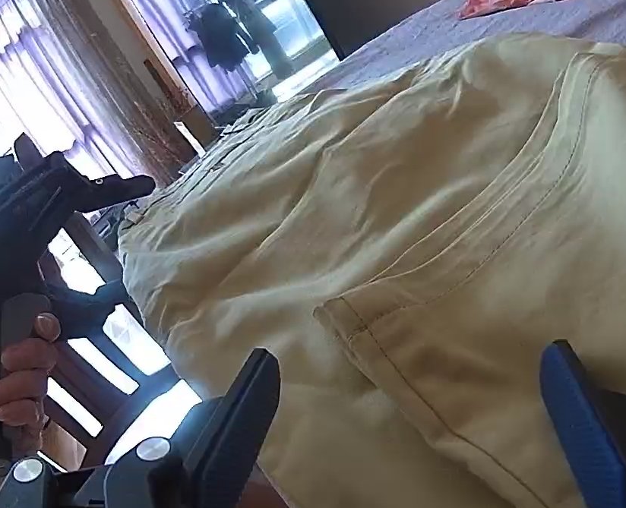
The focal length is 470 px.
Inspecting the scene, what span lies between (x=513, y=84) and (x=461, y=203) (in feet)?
0.30

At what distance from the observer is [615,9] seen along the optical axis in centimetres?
25.5

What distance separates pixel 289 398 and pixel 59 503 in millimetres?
92

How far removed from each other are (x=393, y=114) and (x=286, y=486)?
0.679 feet

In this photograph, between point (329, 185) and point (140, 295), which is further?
point (140, 295)

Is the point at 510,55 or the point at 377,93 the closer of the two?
the point at 510,55

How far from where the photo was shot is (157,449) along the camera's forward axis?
8.0cm

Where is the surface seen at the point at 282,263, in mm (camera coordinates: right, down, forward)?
(-15, 4, 224)

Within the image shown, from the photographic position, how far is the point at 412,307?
134 mm

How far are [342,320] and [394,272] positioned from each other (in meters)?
0.04

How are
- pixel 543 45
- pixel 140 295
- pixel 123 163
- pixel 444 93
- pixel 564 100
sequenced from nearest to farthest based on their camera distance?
pixel 564 100 → pixel 543 45 → pixel 444 93 → pixel 140 295 → pixel 123 163

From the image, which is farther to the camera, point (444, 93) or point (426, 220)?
point (444, 93)

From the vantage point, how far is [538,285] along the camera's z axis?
12.5cm

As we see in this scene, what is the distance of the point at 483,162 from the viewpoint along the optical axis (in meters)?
0.19

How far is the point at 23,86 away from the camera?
315.9cm

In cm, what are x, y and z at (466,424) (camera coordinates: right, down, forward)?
(3.5, 4.1, 10.1)

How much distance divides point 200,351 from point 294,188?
113 millimetres

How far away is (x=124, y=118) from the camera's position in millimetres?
2980

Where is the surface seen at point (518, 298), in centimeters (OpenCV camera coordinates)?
(5.9, 1.3, 12.5)

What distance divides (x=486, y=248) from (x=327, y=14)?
77.9 cm

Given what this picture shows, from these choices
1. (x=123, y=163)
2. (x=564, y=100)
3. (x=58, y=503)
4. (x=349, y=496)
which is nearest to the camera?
(x=58, y=503)

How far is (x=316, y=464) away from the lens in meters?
0.13

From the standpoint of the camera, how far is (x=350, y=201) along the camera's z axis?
0.22 metres
